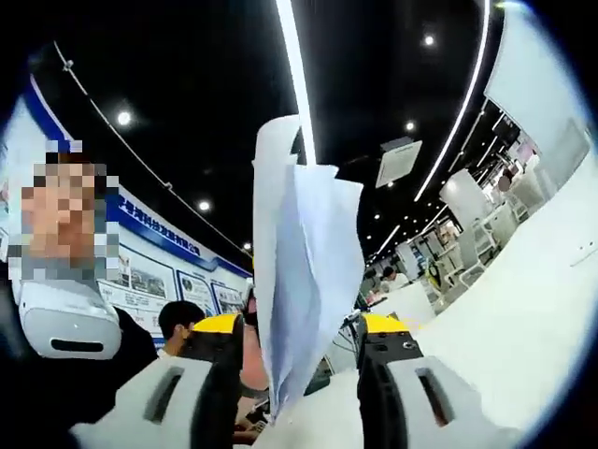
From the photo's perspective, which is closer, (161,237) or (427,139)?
(161,237)

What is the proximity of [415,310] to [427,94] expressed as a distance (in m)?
3.25

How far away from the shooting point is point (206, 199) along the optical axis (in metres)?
2.75

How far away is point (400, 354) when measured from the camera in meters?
0.07

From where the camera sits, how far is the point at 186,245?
234.0 cm

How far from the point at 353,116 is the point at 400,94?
89.1cm

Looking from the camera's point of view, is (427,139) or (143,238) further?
(427,139)

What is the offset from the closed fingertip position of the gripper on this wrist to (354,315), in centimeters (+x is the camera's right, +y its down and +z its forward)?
(18.0, 25.0, 48.9)

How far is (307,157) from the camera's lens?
2254mm

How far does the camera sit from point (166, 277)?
1.68 m

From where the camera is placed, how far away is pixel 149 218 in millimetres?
1790

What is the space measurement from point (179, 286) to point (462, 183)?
6.93m

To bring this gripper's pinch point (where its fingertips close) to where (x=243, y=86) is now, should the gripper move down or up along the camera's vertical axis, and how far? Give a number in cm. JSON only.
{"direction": "up", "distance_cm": 155.9}

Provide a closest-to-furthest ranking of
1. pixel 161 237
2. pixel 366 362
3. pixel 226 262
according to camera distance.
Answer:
1. pixel 366 362
2. pixel 161 237
3. pixel 226 262

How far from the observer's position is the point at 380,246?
19.166 ft

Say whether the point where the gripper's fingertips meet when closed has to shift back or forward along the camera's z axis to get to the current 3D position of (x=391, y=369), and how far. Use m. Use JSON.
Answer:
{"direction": "back", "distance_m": 0.071}

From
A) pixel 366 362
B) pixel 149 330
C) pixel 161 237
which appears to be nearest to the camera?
pixel 366 362

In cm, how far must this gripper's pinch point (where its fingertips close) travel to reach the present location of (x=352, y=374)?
45.7

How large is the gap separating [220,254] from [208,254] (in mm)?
482

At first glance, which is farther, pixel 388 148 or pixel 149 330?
pixel 388 148

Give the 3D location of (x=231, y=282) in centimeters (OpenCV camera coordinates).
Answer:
(-121.7, 98.4, 326.4)

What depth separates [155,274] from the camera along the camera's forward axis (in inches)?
59.91

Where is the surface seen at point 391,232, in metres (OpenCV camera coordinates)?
(2.860, 0.146, 5.626)

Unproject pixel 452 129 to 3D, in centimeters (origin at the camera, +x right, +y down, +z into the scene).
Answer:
(328.9, -210.9, 286.3)

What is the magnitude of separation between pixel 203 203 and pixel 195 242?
611 mm

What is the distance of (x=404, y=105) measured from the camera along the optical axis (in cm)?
235.7

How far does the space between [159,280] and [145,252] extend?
322 millimetres
